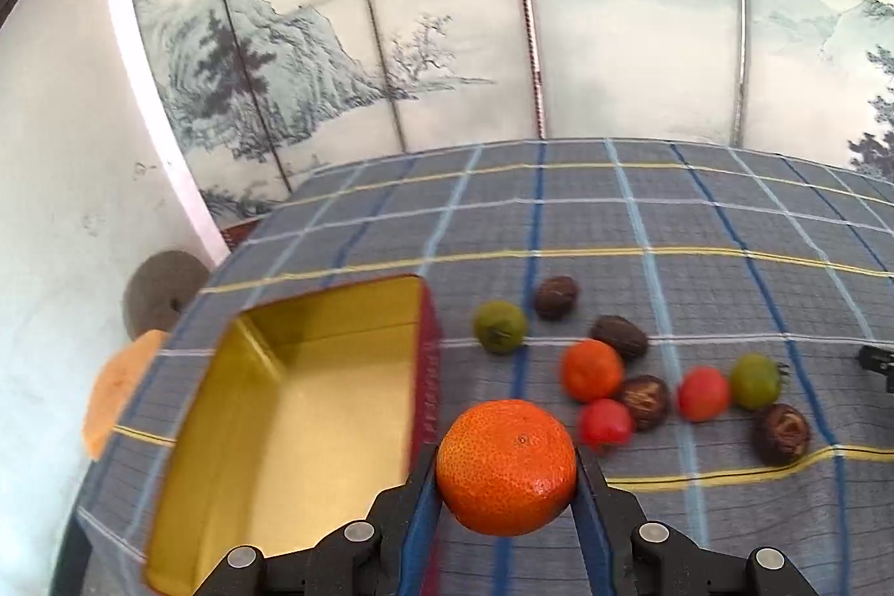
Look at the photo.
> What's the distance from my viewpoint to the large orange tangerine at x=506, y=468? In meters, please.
~0.099 meters
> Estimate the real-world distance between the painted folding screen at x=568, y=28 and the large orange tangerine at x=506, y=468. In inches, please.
~36.9 inches
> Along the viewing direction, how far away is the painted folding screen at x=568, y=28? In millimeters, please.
~660 millimeters
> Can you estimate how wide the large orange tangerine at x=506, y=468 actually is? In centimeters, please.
~3.8 centimeters
